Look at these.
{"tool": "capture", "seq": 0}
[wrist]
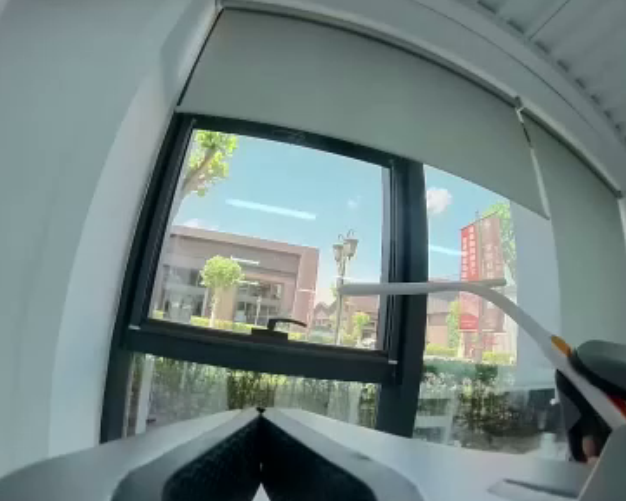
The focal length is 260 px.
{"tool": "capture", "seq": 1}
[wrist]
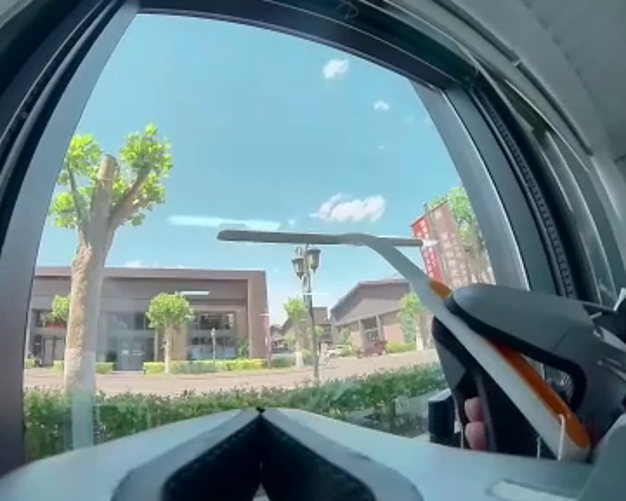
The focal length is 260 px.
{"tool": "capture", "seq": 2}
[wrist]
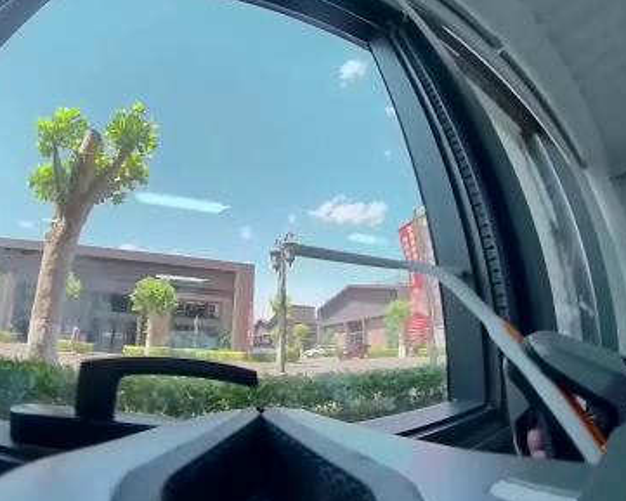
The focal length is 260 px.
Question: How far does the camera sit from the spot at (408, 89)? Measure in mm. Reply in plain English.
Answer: The image puts the spot at (408, 89) at a depth of 440mm.

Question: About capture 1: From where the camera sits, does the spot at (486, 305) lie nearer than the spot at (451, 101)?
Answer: Yes

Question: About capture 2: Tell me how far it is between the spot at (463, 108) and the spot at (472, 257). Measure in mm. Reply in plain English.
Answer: A string stretched from the spot at (463, 108) to the spot at (472, 257) would measure 244mm.

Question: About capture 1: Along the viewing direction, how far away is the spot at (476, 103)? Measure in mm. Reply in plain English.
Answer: The spot at (476, 103) lies at roughly 578mm from the camera.

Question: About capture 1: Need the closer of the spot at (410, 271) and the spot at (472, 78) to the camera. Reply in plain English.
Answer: Between the spot at (410, 271) and the spot at (472, 78), the lens is nearest to the spot at (410, 271).

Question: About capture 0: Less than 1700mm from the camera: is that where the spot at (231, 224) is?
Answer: Yes

